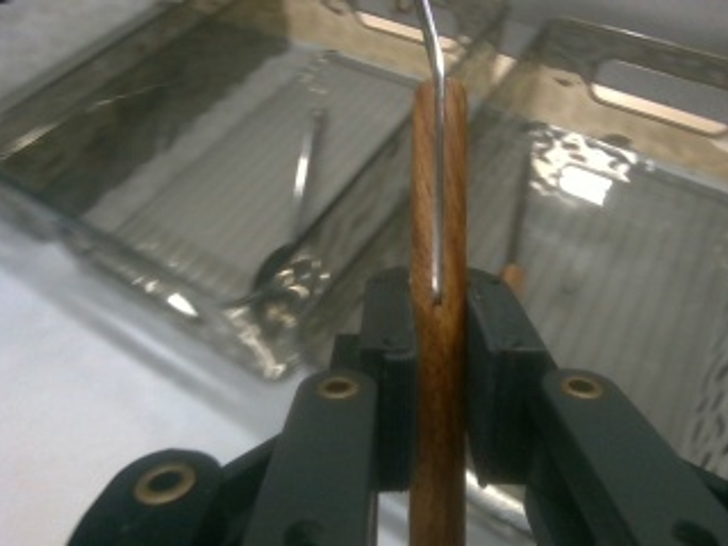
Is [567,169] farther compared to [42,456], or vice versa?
[567,169]

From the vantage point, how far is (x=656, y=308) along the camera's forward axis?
0.846ft

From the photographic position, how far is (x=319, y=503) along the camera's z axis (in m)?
0.05

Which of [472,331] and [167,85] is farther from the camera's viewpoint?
[167,85]

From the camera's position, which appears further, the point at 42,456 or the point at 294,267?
the point at 42,456

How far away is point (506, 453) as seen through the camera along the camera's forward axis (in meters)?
0.07

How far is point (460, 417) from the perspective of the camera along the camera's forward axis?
0.09 metres

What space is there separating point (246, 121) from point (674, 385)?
0.31 meters

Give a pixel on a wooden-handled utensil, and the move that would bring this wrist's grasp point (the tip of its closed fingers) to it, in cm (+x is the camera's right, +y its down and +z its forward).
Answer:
[442, 228], offset (0.0, -1.5, -2.0)

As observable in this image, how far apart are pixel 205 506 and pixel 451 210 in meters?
0.06

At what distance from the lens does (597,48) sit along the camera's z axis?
28.9cm

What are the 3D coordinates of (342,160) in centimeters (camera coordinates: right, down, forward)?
(-1.4, -7.6, 33.4)

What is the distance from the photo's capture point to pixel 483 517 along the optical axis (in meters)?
0.19

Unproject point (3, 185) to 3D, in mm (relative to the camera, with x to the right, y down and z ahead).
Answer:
(-160, -39, 226)

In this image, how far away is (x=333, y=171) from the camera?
12.91 inches

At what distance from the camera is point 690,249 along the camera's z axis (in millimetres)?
279

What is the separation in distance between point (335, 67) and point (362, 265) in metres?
0.25

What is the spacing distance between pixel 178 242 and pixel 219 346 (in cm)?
8.7
